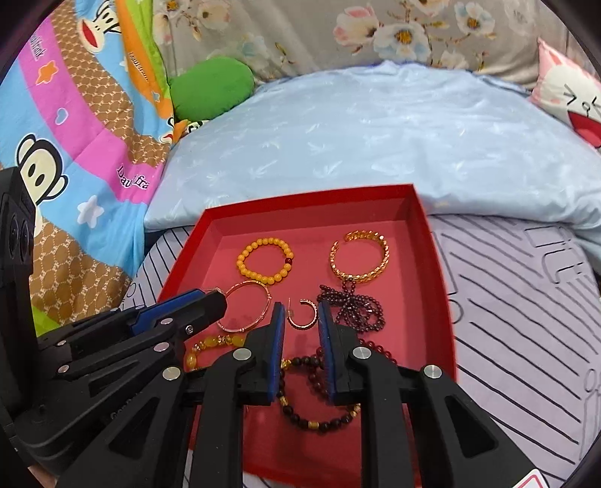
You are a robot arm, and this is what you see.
- Please tell me the depth of the point at <427, 225> as seen from the camera.
A) 1.5 inches B) 3.1 inches C) 13.2 inches D) 6.4 inches
- D
- Tell me the distance from the viewpoint to the point at <371, 289>.
A) 13.4 inches B) 7.7 inches C) 23.4 inches D) 40.8 inches
- B
- How much further away from here is the point at <320, 66> than the point at <109, 191>?
A) 14.3 inches B) 6.7 inches C) 30.4 inches
- A
- Which is the more faraway one, the point at <240, 328> or the point at <421, 353>?
A) the point at <240, 328> B) the point at <421, 353>
- A
- Range to the point at <339, 359>?
A) 6.1 inches B) 3.0 inches C) 12.2 inches D) 24.6 inches
- B
